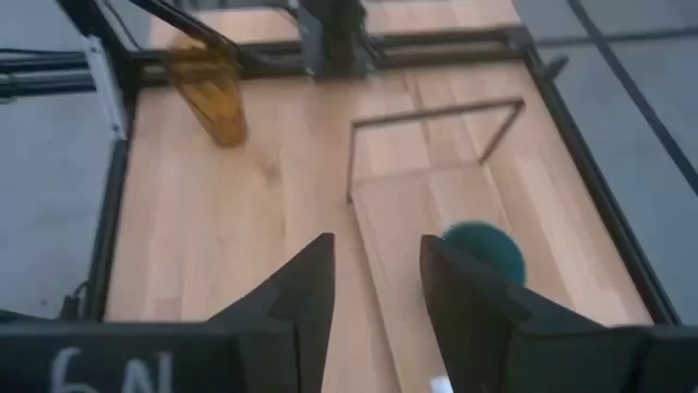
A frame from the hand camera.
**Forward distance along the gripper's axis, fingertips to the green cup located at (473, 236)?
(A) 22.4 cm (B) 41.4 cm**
A

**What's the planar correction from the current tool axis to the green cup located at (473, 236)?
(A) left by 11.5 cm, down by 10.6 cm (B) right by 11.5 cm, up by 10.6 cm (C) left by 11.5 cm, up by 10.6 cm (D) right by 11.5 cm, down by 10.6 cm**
D

